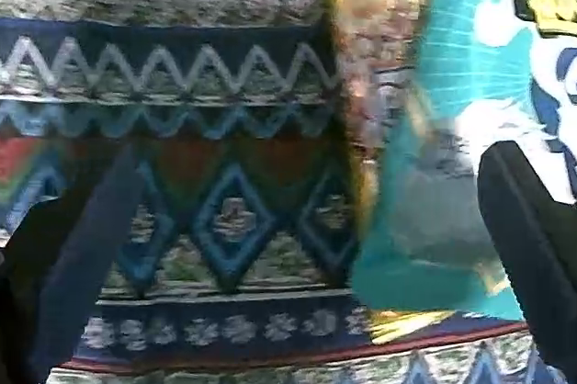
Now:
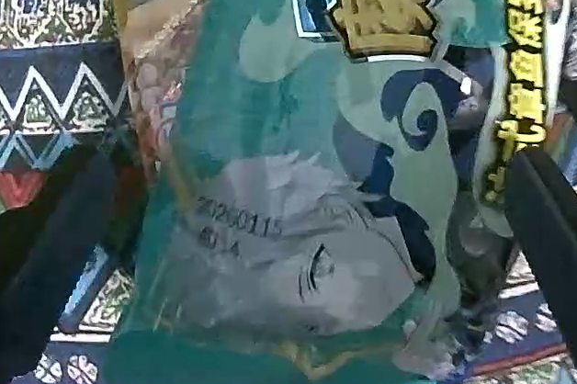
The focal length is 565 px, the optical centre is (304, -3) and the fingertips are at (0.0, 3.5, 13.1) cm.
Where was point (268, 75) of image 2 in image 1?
[495, 43]
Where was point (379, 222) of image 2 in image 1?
[554, 156]
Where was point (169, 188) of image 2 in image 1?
[409, 132]
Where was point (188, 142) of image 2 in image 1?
[433, 92]
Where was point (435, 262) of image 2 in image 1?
out of view
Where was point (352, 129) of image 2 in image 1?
[538, 86]
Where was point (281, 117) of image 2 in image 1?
[502, 73]
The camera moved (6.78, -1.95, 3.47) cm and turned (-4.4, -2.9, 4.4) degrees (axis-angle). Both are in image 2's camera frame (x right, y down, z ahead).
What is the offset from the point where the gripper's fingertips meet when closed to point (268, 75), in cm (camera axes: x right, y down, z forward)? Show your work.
In image 1: (495, 43)
Lens distortion: small
Without the rotation = (495, 43) rotated by (4.4, 2.9, -4.4) degrees = (528, -16)
Parallax in x = 528 - 268 = 260 px
Pixels from centre = 528 - 304 = 224 px
Depth = (focal length * move right - pixels from centre * move ahead) / parallax = (565 * 6.78 - 224 * 3.47) / 260 = (3830.7 - 777.28) / 260 = 3053.42 / 260 = 11.7 cm
Right of the camera = (x - centre x) * depth / focal length = (268 - 304) * 11.7 / 565 = -0.7 cm
Down from the camera = (y - centre y) * depth / focal length = (75 - (-3)) * 11.7 / 565 = 1.6 cm
From the fingertips = (right, down, depth) - fingertips = (-0.7, 1.6, 11.7) - (0.0, 3.5, 13.1) = (-0.7, -1.9, -1.4) cm
Between the fingers? no
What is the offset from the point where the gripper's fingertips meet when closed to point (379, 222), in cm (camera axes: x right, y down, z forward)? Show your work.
In image 1: (554, 156)
Lens distortion: too large to triangulate
Estimated depth ~ 11.4 cm
Right of the camera ~ 1.6 cm
Down from the camera ~ 4.9 cm
From the fingertips = (right, down, depth) - fingertips = (1.6, 4.9, 11.4) - (0.0, 3.5, 13.1) = (1.6, 1.4, -1.7) cm
Between the fingers? yes
